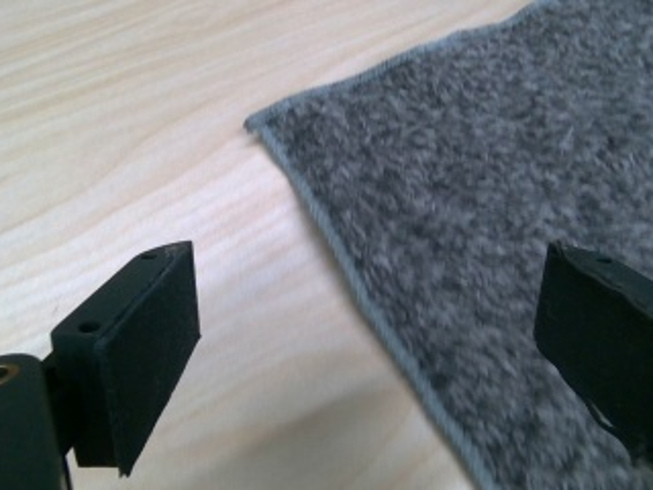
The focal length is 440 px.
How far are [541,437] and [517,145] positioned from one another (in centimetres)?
11.2

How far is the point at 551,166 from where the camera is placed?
0.585ft

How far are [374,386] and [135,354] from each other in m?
0.09

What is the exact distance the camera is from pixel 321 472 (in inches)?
5.07

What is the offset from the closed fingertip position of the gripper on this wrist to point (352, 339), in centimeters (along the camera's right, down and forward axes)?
(-0.2, 2.4, 3.2)

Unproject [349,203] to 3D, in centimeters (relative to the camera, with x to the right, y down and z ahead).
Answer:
(0.9, -1.6, 16.7)

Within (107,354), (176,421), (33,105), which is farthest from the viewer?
(33,105)

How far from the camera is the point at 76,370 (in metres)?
0.06

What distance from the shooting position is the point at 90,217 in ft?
0.53

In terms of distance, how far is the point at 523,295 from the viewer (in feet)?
0.51

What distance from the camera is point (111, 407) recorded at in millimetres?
64

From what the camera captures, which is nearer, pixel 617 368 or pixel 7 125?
pixel 617 368

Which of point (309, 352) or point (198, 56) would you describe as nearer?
point (309, 352)

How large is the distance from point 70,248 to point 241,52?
11.0cm

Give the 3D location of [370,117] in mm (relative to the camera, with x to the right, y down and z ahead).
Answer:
(18, -53, 185)

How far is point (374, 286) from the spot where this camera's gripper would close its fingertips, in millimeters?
40

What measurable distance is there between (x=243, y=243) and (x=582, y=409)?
12.4 centimetres

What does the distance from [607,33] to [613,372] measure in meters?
0.21

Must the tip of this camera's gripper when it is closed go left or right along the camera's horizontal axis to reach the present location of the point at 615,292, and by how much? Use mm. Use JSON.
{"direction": "right", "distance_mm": 39}

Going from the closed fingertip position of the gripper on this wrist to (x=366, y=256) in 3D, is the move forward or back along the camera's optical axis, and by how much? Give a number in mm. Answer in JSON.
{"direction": "forward", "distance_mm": 44}

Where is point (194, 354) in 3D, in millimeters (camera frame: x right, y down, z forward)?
(-42, 35, 141)

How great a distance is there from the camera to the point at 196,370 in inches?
5.48

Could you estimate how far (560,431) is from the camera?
13.6cm

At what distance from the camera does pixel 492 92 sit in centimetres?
19.4

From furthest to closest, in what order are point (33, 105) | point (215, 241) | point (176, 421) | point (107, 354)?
1. point (33, 105)
2. point (215, 241)
3. point (176, 421)
4. point (107, 354)

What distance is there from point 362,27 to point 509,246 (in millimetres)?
123
